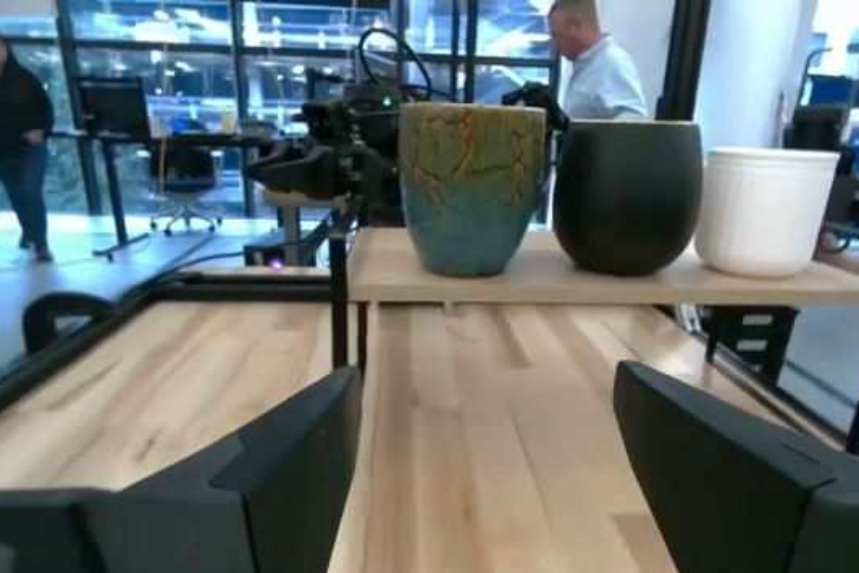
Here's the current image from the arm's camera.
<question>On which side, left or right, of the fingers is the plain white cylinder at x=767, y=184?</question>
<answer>right</answer>
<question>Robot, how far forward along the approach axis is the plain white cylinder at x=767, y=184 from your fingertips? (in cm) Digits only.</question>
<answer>28.6</answer>
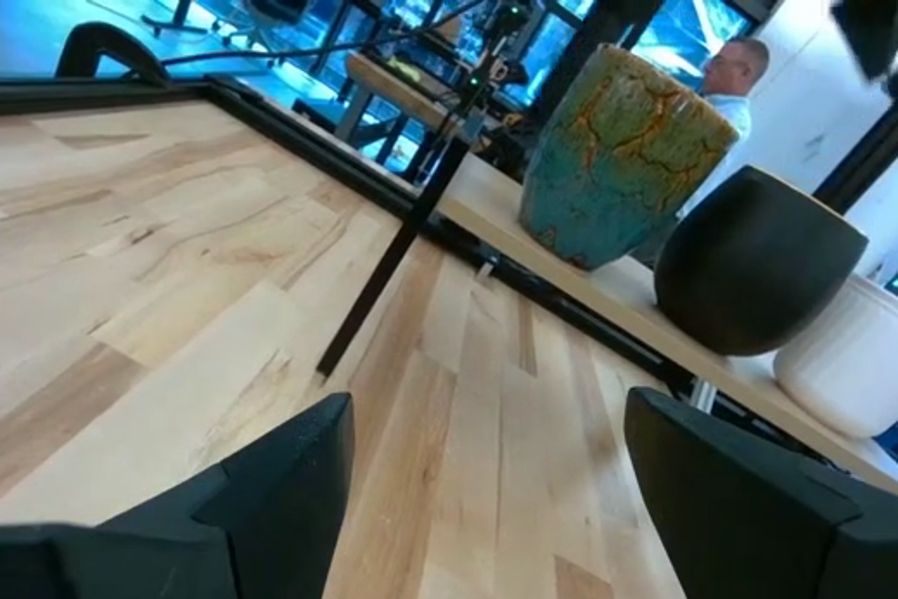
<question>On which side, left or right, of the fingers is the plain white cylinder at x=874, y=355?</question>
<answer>right</answer>
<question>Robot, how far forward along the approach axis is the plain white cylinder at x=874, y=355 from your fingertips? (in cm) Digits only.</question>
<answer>24.3</answer>
